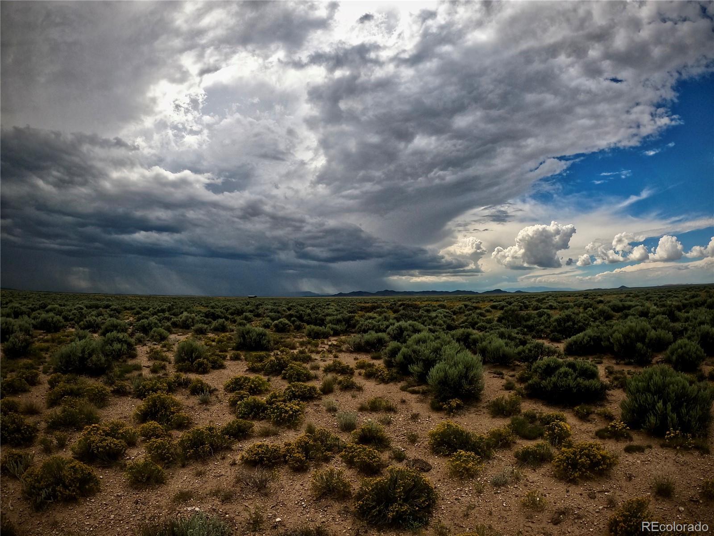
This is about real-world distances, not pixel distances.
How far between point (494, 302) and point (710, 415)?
38.9 meters

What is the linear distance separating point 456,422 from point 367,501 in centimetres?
477

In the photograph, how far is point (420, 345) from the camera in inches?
610

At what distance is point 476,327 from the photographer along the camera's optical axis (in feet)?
80.0

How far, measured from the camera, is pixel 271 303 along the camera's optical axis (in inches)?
2292

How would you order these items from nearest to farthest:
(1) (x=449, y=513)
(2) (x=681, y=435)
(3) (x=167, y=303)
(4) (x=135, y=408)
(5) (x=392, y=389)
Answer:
(1) (x=449, y=513), (2) (x=681, y=435), (4) (x=135, y=408), (5) (x=392, y=389), (3) (x=167, y=303)

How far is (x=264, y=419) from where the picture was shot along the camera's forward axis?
34.7ft

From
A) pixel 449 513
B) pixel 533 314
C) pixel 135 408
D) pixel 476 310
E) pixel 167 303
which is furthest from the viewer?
pixel 167 303

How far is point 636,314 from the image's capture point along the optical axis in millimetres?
22422

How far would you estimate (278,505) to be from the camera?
21.9ft

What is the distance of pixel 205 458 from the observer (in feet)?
27.0

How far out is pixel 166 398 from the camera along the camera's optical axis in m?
10.7

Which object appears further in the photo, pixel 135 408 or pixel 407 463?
pixel 135 408

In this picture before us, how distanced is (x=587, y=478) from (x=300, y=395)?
8.66 metres

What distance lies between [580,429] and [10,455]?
46.1 ft

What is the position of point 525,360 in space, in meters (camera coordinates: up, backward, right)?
(-4.27, -15.49, 7.78)

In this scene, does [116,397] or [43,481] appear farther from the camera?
[116,397]

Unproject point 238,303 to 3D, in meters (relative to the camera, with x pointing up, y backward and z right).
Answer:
(-5.61, -53.84, -18.97)

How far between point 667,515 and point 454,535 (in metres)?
3.64

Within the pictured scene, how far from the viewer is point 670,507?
590 centimetres

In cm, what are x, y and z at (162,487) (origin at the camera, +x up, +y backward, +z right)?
(-466, -716, -415)

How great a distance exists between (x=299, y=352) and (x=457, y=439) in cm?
1088

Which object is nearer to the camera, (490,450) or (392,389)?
(490,450)
